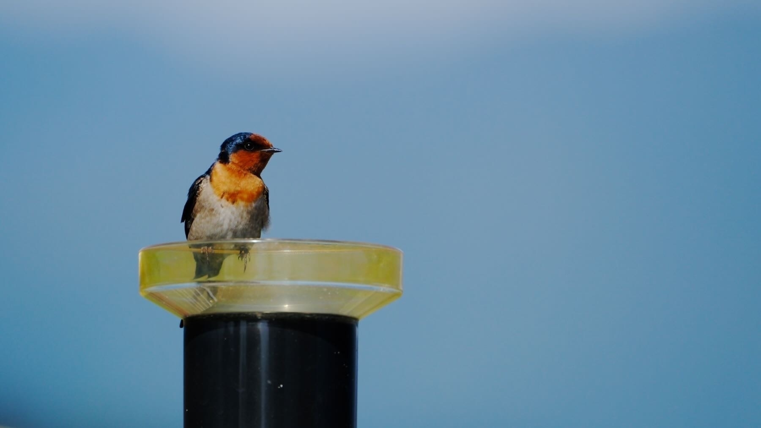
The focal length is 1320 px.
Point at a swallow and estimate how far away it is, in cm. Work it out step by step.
Location: (229, 199)
Edge pixels: (197, 278), (255, 134)
Size in the image = sqrt((255 - 197)^2 + (278 - 134)^2) = 155 px
Physical size ≈ 8.2 cm
Depth = focal length * physical size / size in the image = 1320 * 8.2 / 155 = 69.8 cm
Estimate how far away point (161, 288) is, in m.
0.42
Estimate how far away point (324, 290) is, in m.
0.42
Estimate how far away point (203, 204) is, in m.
0.70
